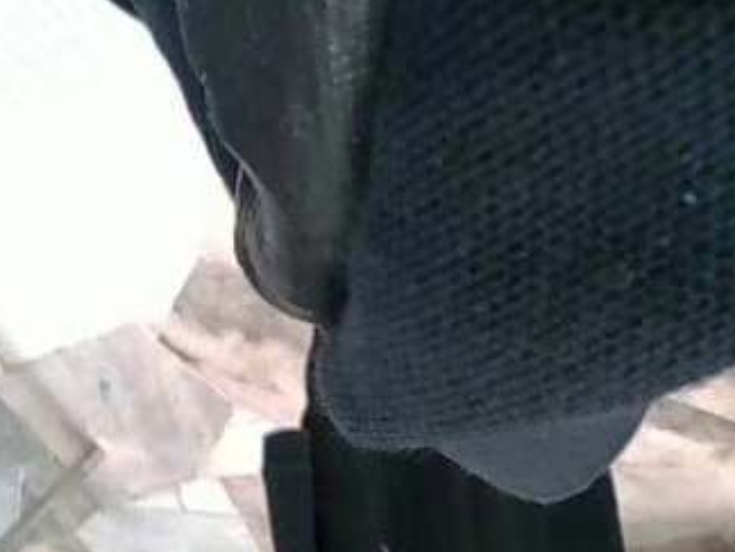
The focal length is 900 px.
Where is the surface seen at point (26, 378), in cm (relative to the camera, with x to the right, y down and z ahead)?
(-44.1, 13.2, 116.6)

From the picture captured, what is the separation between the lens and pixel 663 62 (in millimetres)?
70

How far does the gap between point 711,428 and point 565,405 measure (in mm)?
1362

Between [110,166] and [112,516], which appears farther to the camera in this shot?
[112,516]

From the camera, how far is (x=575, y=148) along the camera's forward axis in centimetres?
7.5

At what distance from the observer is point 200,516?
1.365 meters

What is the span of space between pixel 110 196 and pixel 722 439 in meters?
0.955

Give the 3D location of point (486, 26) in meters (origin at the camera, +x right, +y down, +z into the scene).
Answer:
(0.010, -0.020, 0.073)

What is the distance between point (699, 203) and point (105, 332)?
1.105 metres

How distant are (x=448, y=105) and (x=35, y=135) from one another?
3.086 ft

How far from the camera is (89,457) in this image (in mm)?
1261

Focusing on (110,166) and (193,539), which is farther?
(193,539)

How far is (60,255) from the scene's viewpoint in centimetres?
104.1

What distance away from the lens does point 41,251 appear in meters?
1.039

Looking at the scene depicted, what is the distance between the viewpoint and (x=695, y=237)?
0.075 m

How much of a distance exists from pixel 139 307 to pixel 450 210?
1.052 meters

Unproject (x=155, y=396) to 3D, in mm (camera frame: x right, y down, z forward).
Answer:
(-280, 160, 1192)

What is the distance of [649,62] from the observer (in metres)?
0.070

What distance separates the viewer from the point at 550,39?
7.2 centimetres
